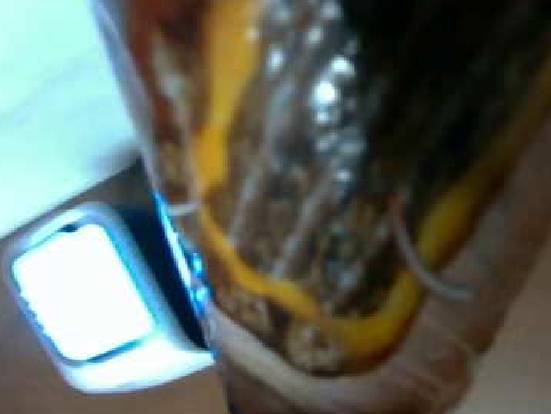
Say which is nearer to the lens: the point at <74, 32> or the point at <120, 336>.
The point at <74, 32>
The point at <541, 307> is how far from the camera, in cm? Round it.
Roughly 25 cm
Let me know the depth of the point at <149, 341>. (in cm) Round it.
Roughly 29 cm
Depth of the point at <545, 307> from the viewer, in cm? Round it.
Roughly 25 cm
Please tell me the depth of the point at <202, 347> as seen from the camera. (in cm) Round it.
Roughly 32 cm
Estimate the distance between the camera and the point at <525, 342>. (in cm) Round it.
Roughly 25 cm
